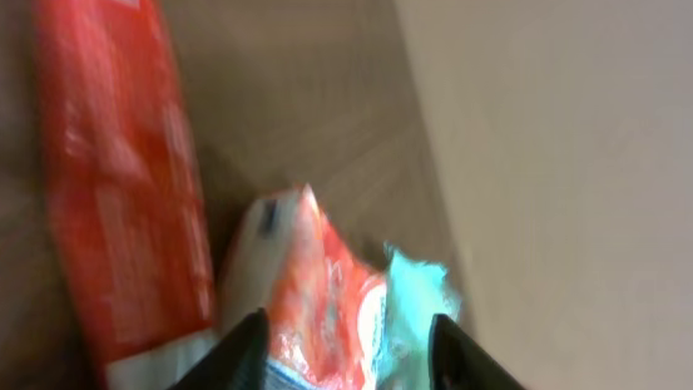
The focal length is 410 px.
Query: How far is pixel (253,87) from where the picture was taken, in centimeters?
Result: It's roughly 15.9 cm from the lens.
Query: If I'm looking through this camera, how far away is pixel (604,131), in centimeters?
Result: It's 29.3 cm away.
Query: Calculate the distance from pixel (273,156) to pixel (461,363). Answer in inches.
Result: ~4.5 in
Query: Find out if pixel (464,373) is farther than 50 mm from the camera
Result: Yep.
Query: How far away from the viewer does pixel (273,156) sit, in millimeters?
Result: About 167 mm.
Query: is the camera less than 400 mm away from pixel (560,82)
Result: Yep.
